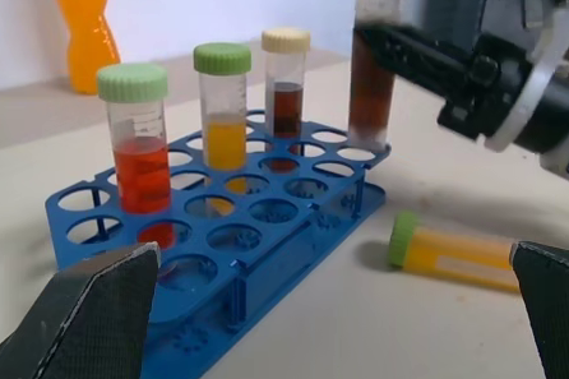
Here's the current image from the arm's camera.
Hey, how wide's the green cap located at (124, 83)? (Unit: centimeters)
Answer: 3.3 centimeters.
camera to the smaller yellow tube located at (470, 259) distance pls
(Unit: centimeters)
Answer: 29.7 centimeters.
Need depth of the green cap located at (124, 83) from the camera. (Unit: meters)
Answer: 0.233 meters.
